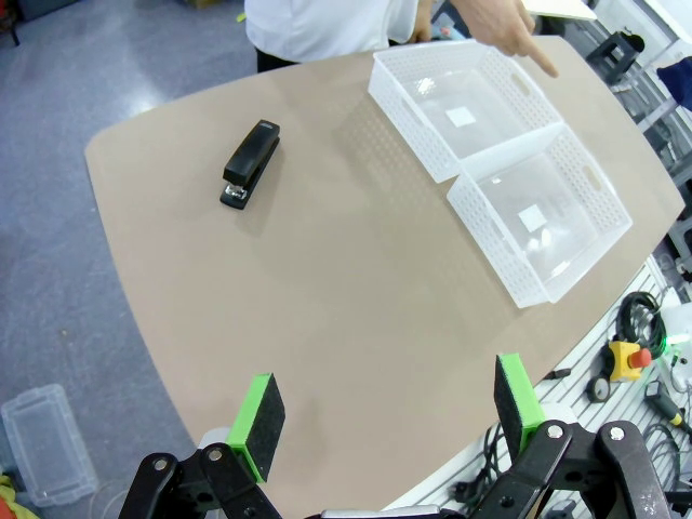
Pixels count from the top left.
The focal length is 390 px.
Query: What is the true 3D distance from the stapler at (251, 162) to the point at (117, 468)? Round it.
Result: 118 cm
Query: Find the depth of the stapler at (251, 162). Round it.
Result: 43 cm
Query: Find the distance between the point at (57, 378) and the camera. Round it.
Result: 106 cm
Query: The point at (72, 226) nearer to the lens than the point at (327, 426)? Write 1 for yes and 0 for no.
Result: 0
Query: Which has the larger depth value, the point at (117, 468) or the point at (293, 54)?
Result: the point at (117, 468)
